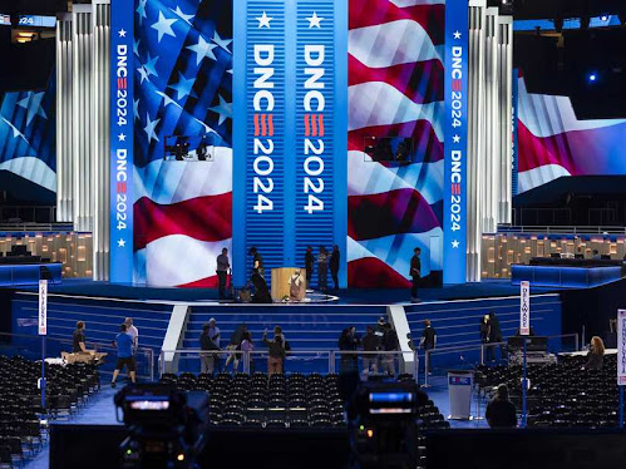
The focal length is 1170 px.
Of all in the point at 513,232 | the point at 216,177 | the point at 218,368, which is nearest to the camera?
the point at 218,368

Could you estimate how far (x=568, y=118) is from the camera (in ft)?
146

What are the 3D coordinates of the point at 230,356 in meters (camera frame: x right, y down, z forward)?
(-1.75, 2.58, 24.66)

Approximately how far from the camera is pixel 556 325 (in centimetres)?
3316

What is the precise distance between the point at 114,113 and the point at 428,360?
1501 cm

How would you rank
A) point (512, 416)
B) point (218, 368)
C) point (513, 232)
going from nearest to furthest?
point (512, 416) < point (218, 368) < point (513, 232)

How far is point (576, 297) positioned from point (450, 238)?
4892 mm

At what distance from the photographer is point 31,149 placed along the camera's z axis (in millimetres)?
46447

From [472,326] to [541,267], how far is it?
8.10 metres

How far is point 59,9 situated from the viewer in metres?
48.0

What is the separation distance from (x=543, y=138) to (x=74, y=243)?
59.4 feet

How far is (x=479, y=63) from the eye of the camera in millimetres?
38558

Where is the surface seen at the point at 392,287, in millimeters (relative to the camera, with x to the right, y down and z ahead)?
(2388, 1611, 35356)

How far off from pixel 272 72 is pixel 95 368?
13304mm

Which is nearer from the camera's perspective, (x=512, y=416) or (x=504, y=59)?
(x=512, y=416)

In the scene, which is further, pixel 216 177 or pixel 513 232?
pixel 513 232

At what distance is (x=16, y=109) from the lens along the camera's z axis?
1831 inches

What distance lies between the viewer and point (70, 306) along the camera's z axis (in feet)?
102

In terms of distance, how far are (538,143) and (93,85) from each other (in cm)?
1731

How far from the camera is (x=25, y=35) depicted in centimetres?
5959

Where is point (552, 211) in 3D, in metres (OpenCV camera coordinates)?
(9.49, -0.92, 46.39)

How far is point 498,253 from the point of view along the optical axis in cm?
4216

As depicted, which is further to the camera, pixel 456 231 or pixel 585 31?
pixel 585 31
